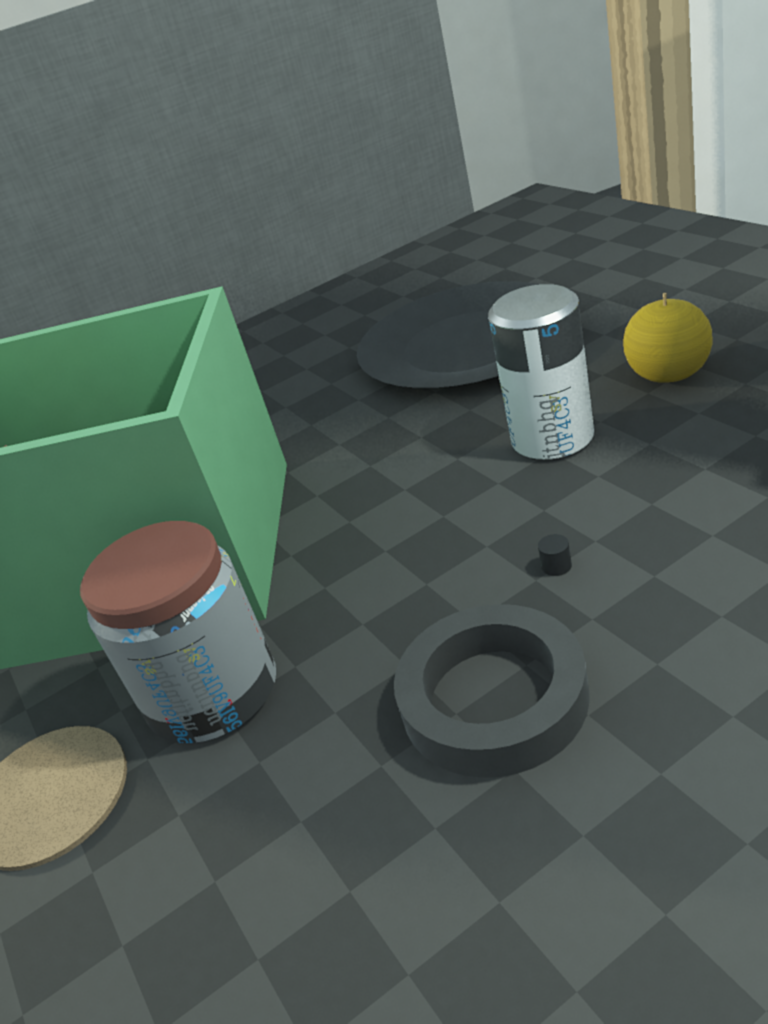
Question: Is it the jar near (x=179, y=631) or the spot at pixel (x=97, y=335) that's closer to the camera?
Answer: the jar near (x=179, y=631)

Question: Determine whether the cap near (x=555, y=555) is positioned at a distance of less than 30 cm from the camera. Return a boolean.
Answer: false

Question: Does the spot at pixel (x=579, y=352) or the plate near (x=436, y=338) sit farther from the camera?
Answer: the plate near (x=436, y=338)

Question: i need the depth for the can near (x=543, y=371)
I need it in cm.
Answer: 65.8 cm

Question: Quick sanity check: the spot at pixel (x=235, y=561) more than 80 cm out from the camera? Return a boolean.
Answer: false

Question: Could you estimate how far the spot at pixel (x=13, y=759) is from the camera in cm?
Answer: 58.0 cm

